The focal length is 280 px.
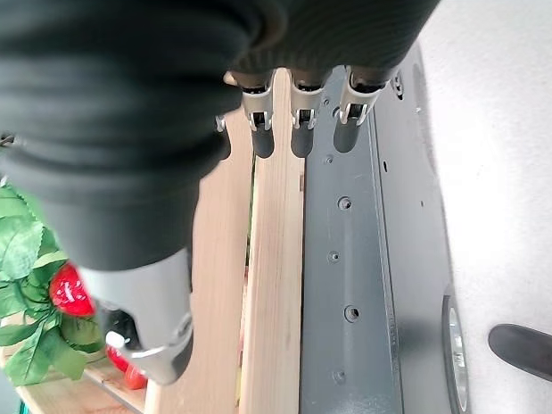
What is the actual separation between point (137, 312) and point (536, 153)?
0.692m

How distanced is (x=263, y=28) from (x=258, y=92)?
0.237 feet

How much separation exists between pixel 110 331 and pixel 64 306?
23.7 cm

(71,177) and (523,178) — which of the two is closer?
(71,177)

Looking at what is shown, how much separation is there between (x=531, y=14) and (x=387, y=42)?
71.5 centimetres

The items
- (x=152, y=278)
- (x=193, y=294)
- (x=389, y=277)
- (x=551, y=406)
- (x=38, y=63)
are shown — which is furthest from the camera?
(x=551, y=406)

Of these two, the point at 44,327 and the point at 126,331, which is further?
the point at 44,327

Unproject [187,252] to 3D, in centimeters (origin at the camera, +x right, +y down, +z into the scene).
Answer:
(-2.2, 1.1, 6.7)

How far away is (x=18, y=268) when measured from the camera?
0.659 feet

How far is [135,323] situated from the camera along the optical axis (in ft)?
0.210

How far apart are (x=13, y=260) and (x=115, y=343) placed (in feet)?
0.688

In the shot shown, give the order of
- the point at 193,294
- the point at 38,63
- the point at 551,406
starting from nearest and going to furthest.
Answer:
the point at 38,63
the point at 193,294
the point at 551,406

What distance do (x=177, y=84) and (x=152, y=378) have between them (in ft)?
0.259

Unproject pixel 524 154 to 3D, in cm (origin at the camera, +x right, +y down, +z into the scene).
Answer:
(45.1, -9.4, 53.7)

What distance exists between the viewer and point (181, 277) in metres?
0.066

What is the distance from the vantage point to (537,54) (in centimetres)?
53.9

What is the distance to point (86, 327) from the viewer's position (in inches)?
10.32

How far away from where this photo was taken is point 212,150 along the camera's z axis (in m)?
0.061

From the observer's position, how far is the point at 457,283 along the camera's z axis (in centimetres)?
56.8

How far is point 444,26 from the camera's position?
0.627 meters

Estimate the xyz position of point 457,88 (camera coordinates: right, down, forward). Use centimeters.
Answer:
(36.8, -23.9, 60.4)

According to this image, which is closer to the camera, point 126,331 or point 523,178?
point 126,331

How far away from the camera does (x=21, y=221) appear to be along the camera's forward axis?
20.4cm
